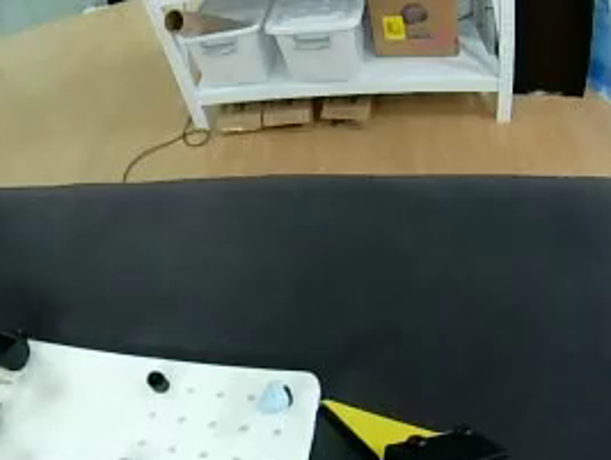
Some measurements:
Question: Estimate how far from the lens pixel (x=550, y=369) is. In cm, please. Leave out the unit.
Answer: 26.4

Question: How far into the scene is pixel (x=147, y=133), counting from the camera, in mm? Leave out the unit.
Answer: 1879

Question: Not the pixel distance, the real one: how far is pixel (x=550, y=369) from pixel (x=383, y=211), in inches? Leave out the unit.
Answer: 6.7

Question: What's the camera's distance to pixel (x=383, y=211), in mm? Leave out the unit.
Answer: 369

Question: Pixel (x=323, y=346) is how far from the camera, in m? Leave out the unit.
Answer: 0.300

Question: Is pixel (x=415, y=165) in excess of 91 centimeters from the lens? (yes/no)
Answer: yes

